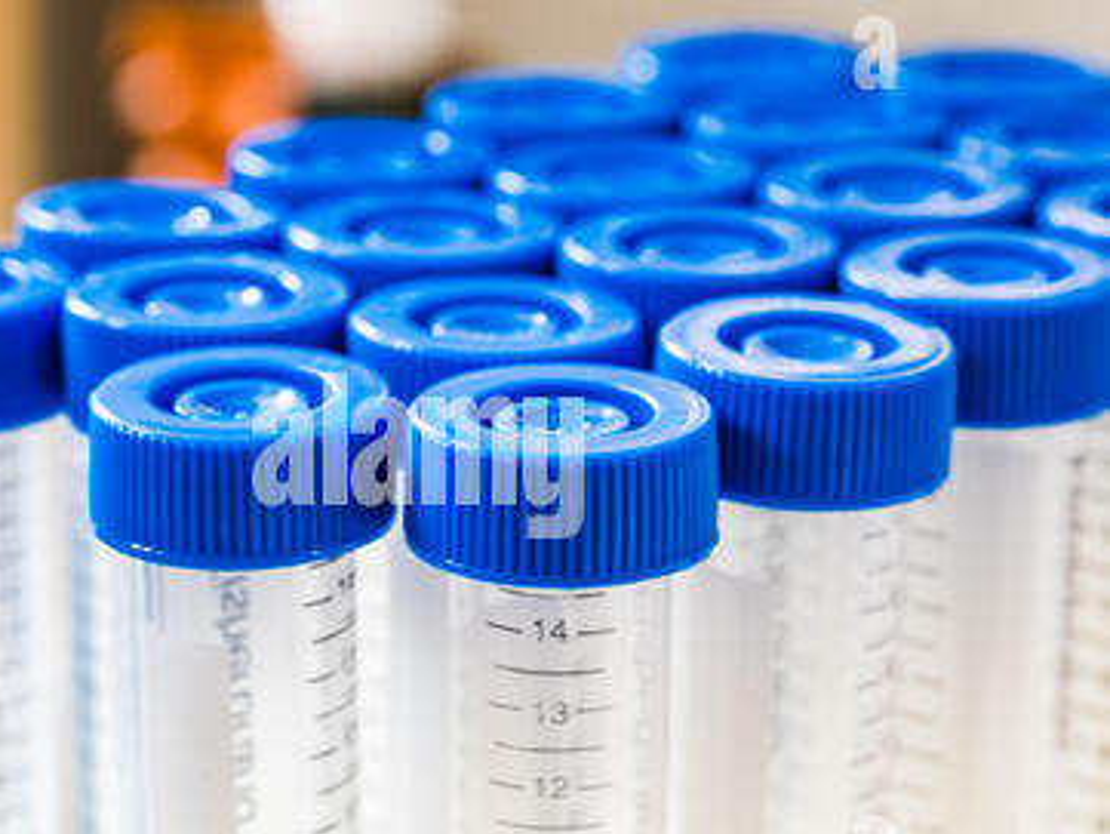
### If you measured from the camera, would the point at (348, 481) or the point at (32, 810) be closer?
The point at (348, 481)

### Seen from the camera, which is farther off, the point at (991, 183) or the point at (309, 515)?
The point at (991, 183)

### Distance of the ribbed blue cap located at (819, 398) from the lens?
24.1 cm

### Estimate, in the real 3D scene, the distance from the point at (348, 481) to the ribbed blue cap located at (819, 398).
3.5 cm

